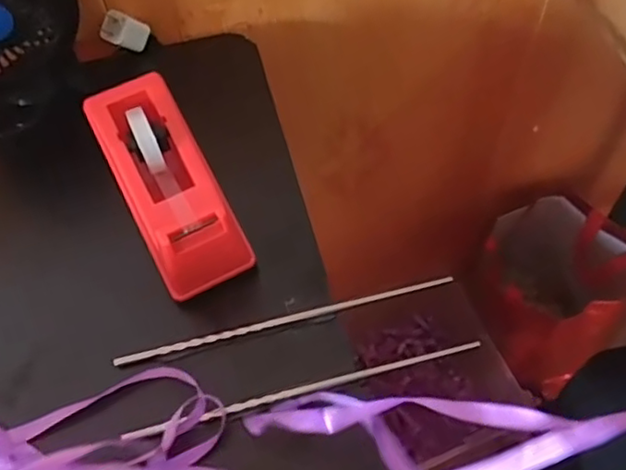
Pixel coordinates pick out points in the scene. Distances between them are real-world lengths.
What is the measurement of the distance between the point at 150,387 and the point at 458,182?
67.2 cm

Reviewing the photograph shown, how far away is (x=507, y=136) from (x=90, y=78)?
1.937ft

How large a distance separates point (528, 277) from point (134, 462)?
987 millimetres

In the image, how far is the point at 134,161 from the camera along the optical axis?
41.0 cm

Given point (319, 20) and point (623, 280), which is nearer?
point (319, 20)

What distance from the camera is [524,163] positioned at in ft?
3.110

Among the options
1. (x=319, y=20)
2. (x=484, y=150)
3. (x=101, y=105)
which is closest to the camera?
(x=101, y=105)

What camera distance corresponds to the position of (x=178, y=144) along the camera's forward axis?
41.5cm

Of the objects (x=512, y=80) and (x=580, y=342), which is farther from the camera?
(x=580, y=342)

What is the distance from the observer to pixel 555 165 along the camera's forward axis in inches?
38.57

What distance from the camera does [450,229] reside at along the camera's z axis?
1.020m

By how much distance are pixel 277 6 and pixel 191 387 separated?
0.382 metres

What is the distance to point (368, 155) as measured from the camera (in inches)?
32.86

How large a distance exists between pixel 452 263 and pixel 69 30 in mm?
747

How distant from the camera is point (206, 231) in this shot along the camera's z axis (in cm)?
37.8

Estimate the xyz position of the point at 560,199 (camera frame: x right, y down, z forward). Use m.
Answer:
(0.414, -0.059, 1.024)

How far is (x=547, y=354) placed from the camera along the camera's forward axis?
3.534 feet

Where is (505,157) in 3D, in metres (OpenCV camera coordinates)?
(0.292, -0.118, 0.931)

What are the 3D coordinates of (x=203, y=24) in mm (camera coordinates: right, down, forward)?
(-104, -201, 585)

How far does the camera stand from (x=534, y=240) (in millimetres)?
1122

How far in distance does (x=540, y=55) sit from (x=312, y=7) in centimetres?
31.3

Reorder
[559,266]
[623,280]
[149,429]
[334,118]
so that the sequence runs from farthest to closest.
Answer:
1. [559,266]
2. [623,280]
3. [334,118]
4. [149,429]

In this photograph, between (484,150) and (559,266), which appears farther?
(559,266)
